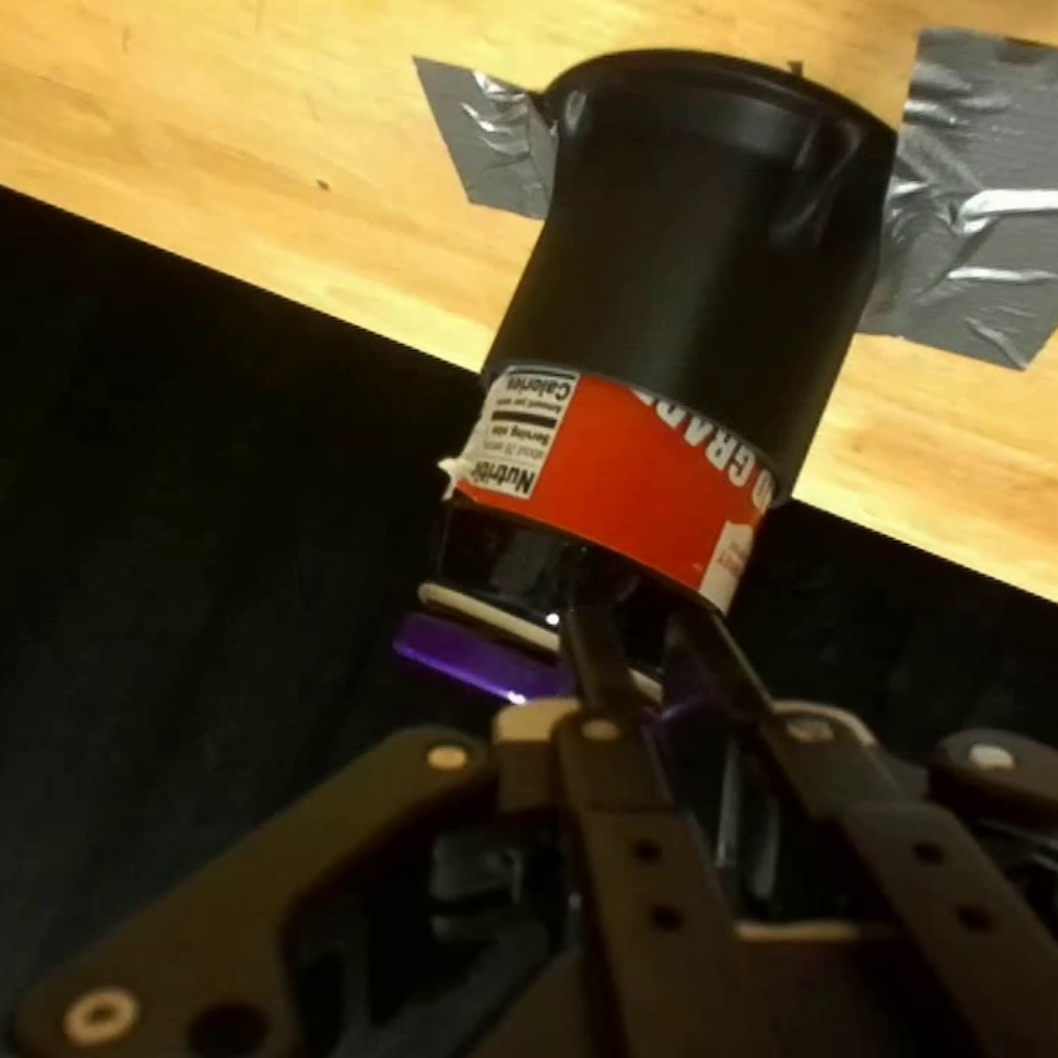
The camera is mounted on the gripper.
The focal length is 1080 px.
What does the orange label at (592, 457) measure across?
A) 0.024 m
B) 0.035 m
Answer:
B
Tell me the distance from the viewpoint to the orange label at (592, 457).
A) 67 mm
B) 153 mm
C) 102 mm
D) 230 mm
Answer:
D
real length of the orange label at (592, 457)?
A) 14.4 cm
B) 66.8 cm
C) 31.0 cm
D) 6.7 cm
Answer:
D
